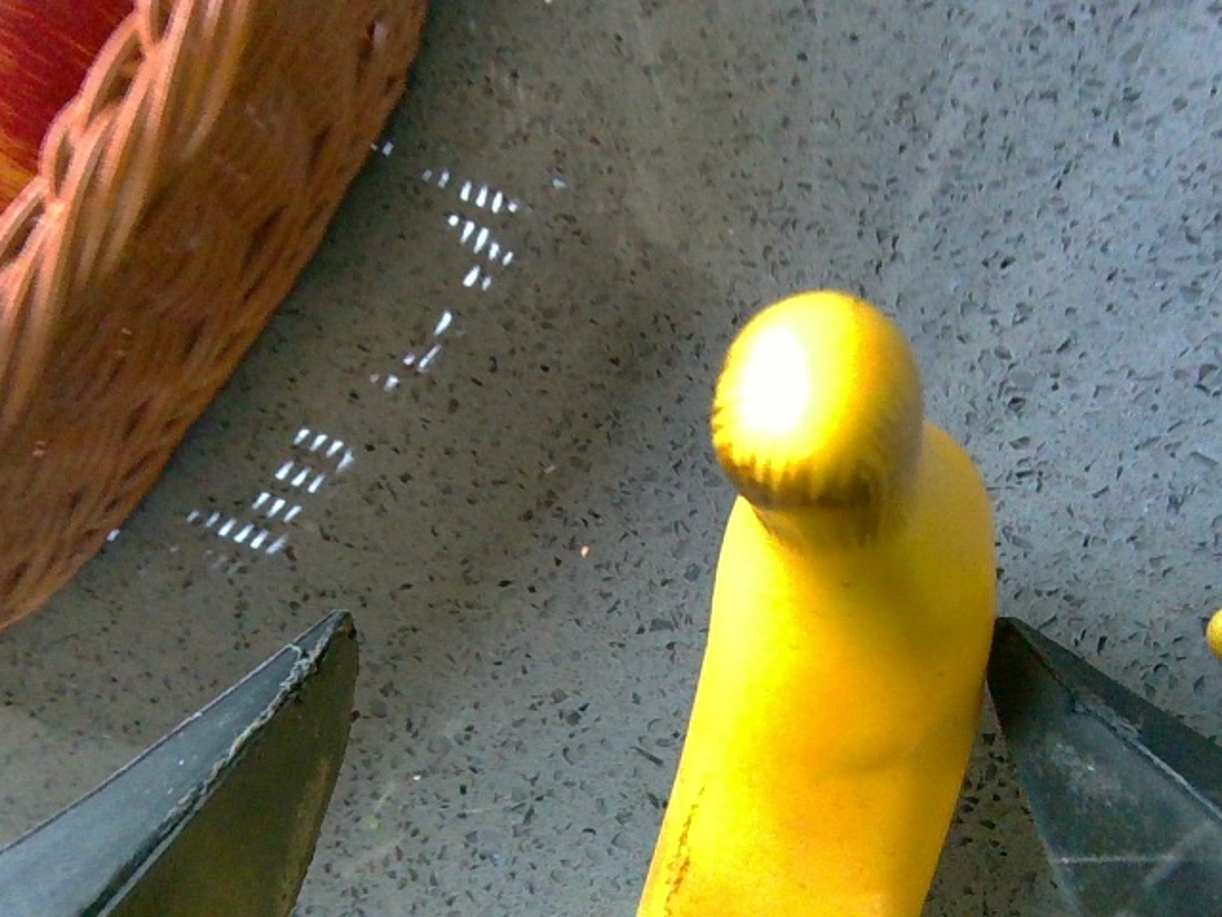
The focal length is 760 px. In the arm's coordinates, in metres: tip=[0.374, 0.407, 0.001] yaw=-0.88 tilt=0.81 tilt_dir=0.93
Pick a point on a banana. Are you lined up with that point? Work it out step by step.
Banana: at (841, 650)
Where the gripper would land if it went straight down: (709, 647)
Gap right in the image ~ 0.020 m
Gap up in the image ~ -0.002 m
Image right, in the arm's axes = (cos(yaw), sin(yaw)) = (cos(-0.88), sin(-0.88)) = (0.637, -0.771)
Image up, in the arm's axes = (-sin(yaw), cos(yaw)) = (0.771, 0.637)
Move = gap right * image right + gap up * image up = 0.020 * (0.637, -0.771) + (-0.002) * (0.771, 0.637) = (0.011, -0.017) m
Goal = tip + move = (0.374, 0.407) + (0.011, -0.017) = (0.385, 0.390) m
Distance to move = sqrt(0.011**2 + (-0.017)**2) = 0.02025 m
Lined up (within 0.02 m)? 0.02025 >= 0.02, so no
